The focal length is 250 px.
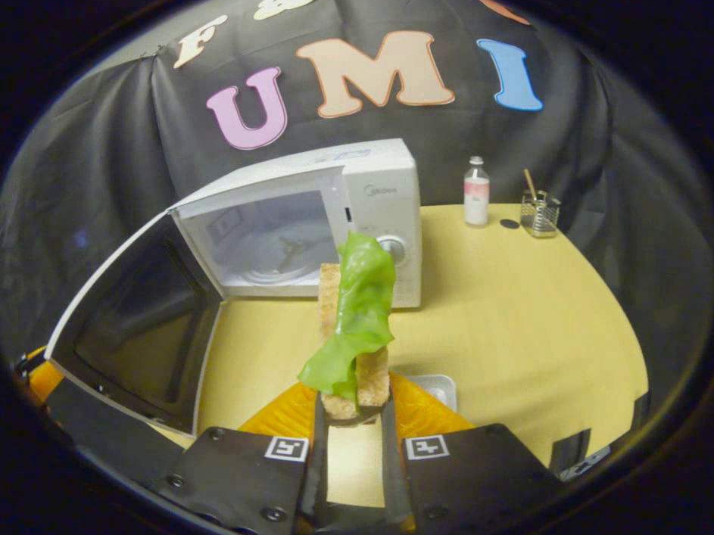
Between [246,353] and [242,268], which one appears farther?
[242,268]

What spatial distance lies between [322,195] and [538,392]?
41.5 centimetres

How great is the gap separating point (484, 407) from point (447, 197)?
0.62m

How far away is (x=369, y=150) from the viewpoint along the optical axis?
13.55 inches

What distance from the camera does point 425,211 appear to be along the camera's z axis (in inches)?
25.87

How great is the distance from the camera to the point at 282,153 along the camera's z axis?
63.0 centimetres

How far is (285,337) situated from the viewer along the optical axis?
1.243ft

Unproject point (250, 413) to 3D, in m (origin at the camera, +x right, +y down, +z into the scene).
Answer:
(-0.152, 0.238, 0.265)

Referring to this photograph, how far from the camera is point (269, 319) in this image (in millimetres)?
417

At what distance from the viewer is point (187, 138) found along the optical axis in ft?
1.94

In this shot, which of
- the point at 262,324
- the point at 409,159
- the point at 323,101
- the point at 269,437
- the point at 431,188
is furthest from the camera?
the point at 431,188

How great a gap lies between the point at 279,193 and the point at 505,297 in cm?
40.0

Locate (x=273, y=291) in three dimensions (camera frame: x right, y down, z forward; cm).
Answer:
(-15.5, 5.1, 43.3)

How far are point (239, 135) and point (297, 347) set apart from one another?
0.71 m

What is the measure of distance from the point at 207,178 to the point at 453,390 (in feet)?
3.18

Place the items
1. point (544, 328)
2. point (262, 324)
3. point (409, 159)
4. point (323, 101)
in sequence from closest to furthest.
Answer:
point (409, 159)
point (544, 328)
point (262, 324)
point (323, 101)

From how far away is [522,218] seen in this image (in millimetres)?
518

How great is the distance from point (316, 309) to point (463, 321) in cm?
25.0

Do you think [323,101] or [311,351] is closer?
[311,351]

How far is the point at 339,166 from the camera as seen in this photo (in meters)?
0.26

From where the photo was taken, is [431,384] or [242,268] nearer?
[431,384]

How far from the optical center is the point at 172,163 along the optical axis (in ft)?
2.14

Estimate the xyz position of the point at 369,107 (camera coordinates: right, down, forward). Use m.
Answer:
(0.036, -0.478, 0.505)
